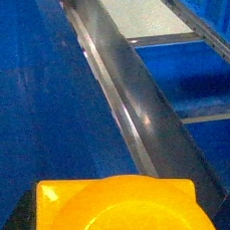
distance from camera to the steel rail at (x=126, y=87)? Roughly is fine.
55 centimetres

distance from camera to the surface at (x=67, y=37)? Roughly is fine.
27 centimetres

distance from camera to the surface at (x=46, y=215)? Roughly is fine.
8 centimetres

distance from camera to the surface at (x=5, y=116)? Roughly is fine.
44 centimetres

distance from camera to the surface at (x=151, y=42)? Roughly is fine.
78 centimetres

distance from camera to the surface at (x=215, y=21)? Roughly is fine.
69 centimetres

